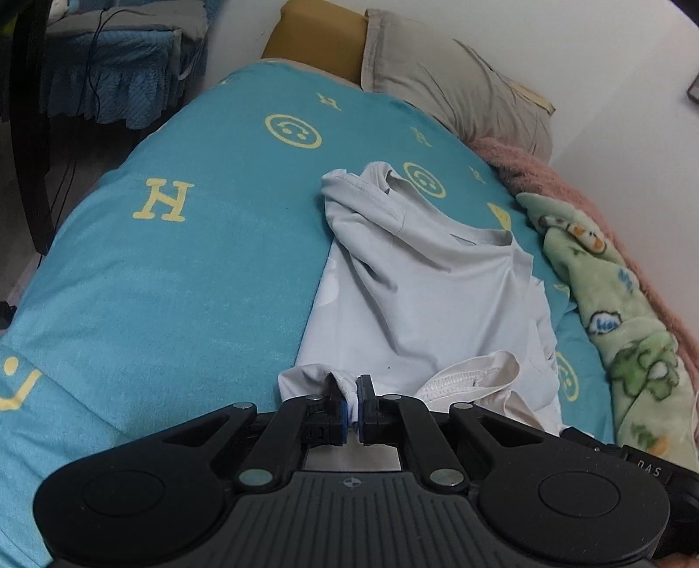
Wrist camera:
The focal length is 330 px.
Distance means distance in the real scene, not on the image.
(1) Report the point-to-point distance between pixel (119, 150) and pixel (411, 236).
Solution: ~94.7 centimetres
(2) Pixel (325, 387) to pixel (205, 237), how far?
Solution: ~14.1 centimetres
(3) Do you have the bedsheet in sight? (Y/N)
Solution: Y
